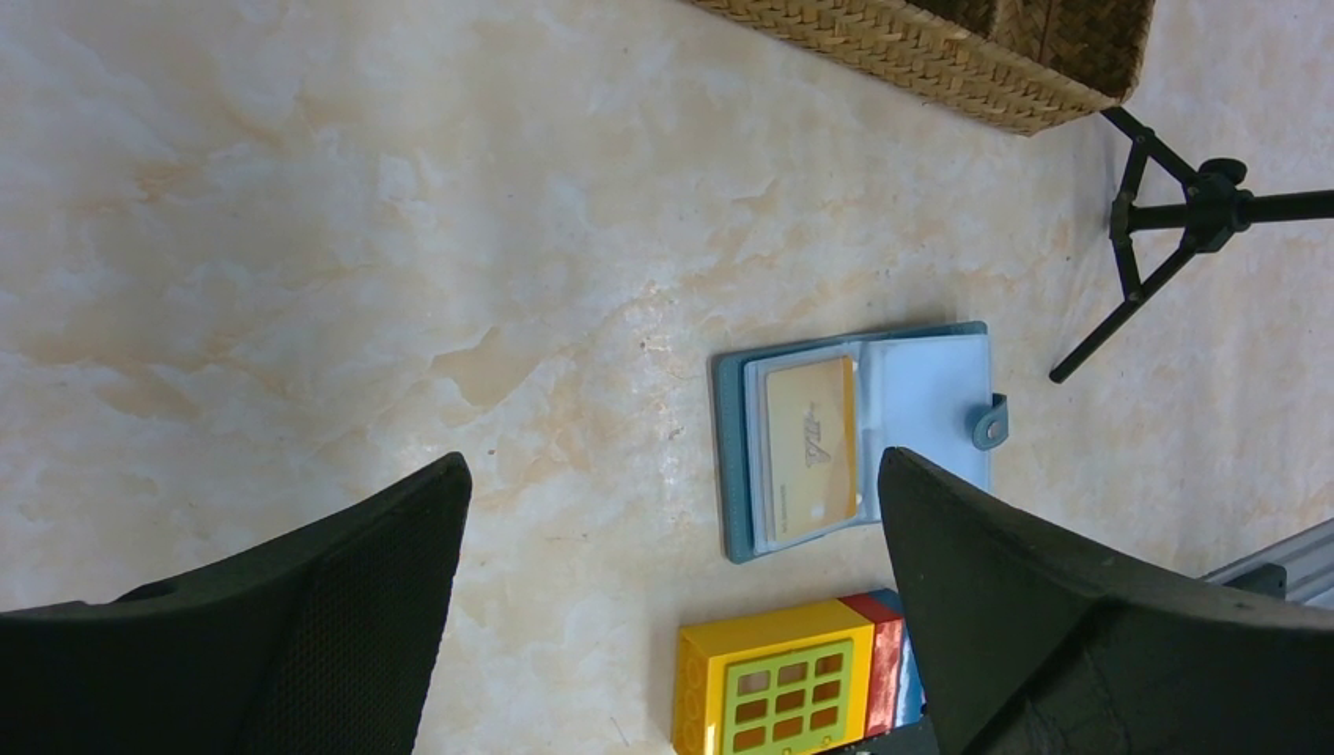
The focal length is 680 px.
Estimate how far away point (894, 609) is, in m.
0.364
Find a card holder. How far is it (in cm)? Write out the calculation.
Location: (877, 389)
Opposite edges: (844, 337), (872, 520)
Apparent size = √((872 - 844)² + (520 - 337)²) = 185 px
Real size ≈ 10.1 cm
Distance = focal length × real size / apparent size = 680 × 10.1 / 185 = 37.1 cm
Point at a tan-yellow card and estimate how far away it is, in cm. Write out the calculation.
Location: (807, 392)
Opposite edges: (809, 365), (816, 529)
Apparent size = √((816 - 809)² + (529 - 365)²) = 164 px
Real size ≈ 8.4 cm
Distance = focal length × real size / apparent size = 680 × 8.4 / 164 = 34.8 cm
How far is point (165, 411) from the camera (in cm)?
23.2
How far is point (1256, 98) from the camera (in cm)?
48.2
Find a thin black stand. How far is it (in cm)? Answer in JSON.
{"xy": [1219, 211], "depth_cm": 36.5}
